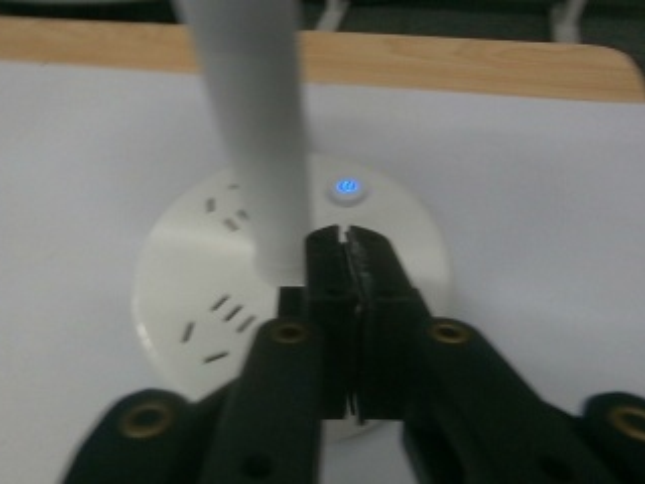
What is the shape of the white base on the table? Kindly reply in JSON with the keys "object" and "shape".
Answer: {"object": "white base", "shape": "round"}
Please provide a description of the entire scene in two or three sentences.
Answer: A black gripper extends over a white, round base that stands on a pale table with a wood-coloured edge. A white column rises from the base, which also bears dark slots resembling power sockets and a small button glowing blue.
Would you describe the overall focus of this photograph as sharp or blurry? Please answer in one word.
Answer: Blurry
I need to know: is the white stem located at <250, 122> nearer the camera than point <269, 291> is?
Answer: yes
Would the small button located at <349, 188> be more than 10 inches from the camera in this shot?
Answer: no
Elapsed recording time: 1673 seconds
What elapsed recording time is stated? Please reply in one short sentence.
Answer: The stated elapsed recording time is 1673 seconds.
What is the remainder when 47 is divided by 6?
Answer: The remainder is 5.
